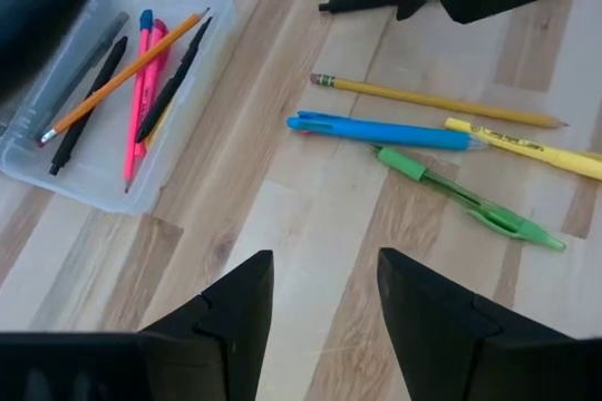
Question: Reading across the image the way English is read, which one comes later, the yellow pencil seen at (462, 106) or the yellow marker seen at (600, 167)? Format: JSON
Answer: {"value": "the yellow marker"}

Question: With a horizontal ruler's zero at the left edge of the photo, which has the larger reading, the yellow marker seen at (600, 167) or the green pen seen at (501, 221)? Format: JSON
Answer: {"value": "the yellow marker"}

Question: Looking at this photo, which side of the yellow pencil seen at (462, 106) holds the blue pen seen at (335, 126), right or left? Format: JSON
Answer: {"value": "left"}

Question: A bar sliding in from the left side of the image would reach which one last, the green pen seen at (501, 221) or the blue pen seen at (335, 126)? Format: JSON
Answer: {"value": "the green pen"}

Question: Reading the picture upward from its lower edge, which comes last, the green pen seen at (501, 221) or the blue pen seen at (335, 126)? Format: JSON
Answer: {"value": "the blue pen"}

